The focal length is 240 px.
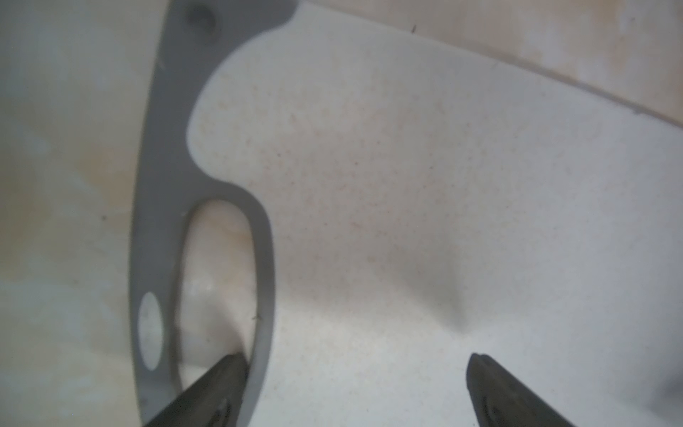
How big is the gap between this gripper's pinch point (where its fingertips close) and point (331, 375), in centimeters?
1.4

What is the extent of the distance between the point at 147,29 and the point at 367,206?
76mm

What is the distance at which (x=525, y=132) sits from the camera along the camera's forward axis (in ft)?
0.29

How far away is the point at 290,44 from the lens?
0.223 feet

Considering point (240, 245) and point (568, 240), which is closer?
point (240, 245)

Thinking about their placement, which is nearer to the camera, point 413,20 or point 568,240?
point 413,20

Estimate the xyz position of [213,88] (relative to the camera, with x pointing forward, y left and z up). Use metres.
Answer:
(0.068, 0.039, 0.036)

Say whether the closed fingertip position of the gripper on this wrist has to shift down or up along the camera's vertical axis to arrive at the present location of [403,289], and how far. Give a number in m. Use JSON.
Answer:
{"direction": "up", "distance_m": 0.025}

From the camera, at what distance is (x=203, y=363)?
0.09 metres

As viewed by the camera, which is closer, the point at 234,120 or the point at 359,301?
the point at 234,120

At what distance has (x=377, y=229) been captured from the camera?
0.288 ft

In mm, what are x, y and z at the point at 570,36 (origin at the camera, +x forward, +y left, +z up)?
(81, -75, 60)

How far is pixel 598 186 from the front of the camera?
9.8cm

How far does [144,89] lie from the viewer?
6.5 cm

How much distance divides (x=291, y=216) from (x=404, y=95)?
5.3 centimetres

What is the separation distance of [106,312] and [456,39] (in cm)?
14.2

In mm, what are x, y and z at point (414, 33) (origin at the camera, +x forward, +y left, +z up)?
(73, -20, 54)

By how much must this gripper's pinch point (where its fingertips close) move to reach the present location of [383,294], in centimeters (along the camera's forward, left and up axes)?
(0.0, -1.4, 2.3)

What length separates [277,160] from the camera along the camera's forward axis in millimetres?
76

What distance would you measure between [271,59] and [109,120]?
0.05 m

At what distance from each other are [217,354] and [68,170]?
0.07m

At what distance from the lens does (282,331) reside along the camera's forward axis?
0.302 feet

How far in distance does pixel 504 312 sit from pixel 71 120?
0.17 meters

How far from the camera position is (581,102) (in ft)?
0.29

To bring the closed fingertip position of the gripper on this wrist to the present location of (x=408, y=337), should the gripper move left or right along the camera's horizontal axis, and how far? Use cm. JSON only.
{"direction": "right", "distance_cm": 2.6}
